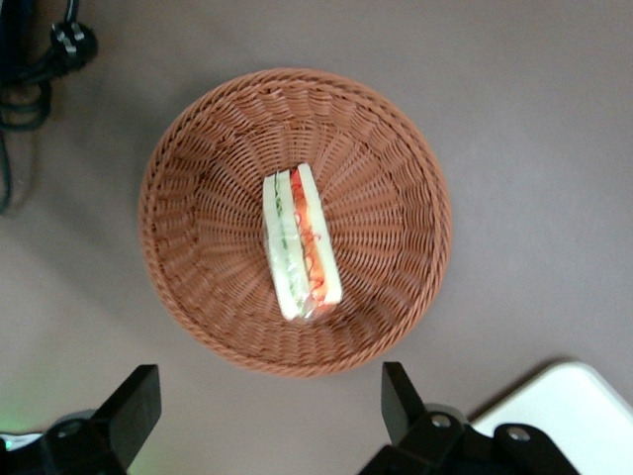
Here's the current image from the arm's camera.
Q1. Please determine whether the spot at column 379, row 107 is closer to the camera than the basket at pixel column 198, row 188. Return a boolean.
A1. True

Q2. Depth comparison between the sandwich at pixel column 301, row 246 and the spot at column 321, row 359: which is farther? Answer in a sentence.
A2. It would be the spot at column 321, row 359.

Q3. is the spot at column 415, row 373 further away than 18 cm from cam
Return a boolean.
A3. True

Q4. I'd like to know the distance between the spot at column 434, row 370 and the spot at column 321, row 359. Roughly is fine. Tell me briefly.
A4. Close to 14 cm.

